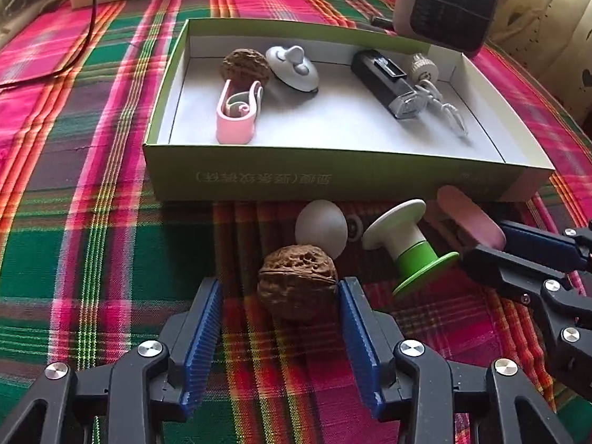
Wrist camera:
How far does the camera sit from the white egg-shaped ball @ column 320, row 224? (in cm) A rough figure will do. It's roughly 13 cm from the lens.
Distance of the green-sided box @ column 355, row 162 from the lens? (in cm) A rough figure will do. Maybe 14 cm.
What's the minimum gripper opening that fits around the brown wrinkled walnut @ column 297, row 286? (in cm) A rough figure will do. I'd say 3 cm.
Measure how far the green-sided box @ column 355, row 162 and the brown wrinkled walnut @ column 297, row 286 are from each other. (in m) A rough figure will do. 0.06 m
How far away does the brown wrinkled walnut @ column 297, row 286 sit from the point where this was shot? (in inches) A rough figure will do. Somewhere near 4 in.
